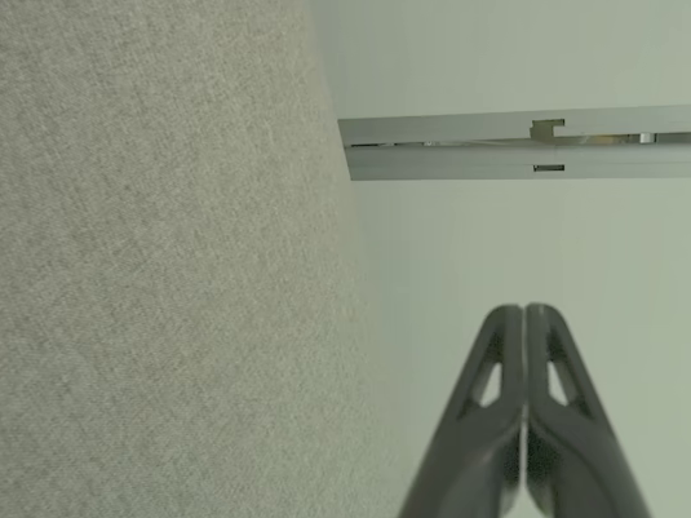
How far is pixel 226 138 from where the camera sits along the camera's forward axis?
280 millimetres

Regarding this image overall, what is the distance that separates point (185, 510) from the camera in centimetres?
24.4

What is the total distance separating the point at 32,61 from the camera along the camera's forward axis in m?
0.19

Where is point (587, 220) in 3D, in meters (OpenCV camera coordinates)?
(0.272, -0.047, 0.675)

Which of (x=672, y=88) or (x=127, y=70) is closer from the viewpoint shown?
(x=127, y=70)

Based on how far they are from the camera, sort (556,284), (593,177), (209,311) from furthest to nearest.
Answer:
(556,284) → (593,177) → (209,311)

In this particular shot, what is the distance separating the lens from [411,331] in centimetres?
82.5

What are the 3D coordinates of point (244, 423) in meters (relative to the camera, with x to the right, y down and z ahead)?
(-0.041, 0.070, 0.283)

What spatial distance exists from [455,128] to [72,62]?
1.690 feet

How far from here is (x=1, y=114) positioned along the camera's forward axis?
183 mm

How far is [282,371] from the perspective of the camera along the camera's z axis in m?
0.32

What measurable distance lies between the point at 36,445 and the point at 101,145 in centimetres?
8.9

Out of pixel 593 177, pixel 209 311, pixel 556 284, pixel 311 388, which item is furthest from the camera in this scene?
pixel 556 284

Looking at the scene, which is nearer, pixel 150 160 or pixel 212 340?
pixel 150 160

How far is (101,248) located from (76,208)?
0.01 metres

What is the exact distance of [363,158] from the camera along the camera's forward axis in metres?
0.72

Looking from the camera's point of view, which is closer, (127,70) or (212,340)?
(127,70)

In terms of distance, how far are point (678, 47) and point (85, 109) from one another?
55.3 centimetres

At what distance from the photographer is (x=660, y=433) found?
799 millimetres

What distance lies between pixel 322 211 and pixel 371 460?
17.7 centimetres

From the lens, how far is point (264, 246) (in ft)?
1.01

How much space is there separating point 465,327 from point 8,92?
666mm

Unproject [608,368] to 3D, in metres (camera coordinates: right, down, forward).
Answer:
(0.341, 0.143, 0.765)
